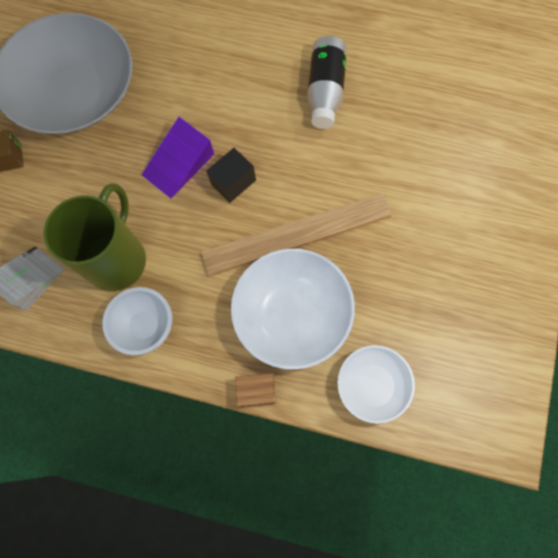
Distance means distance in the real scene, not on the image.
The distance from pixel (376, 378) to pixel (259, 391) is 142 mm.
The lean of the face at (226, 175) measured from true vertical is 90°.
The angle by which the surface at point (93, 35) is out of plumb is 44°.
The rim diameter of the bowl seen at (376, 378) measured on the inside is 85 mm.
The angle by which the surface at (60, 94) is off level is 0°.
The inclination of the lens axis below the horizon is 74°.
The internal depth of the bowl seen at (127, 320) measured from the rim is 26 mm.
